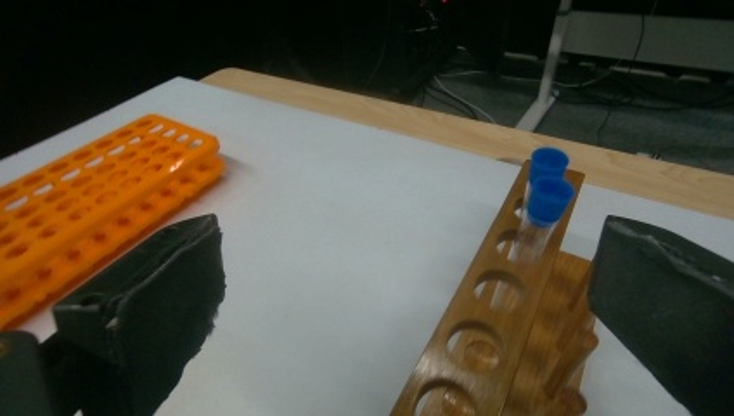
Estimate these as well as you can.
the spot at 345,201 or the spot at 224,91 in front ... spot at 345,201
the spot at 118,40 behind the spot at 45,127 (depth) (millimeters) ... 147
the spot at 23,279 depth estimate (millimeters) ... 270
the spot at 473,241 camera distance (millimeters) ... 304
dist the spot at 345,201 to the spot at 224,91 (millimeters) ... 335
